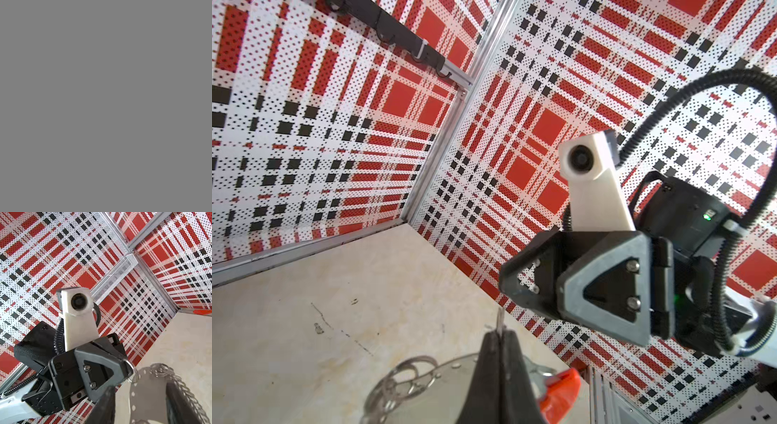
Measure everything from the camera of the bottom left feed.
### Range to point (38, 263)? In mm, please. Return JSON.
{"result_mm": 703}

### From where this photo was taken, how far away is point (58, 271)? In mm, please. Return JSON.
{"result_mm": 718}

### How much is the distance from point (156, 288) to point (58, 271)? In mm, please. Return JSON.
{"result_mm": 530}

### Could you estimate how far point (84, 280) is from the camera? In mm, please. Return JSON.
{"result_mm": 740}

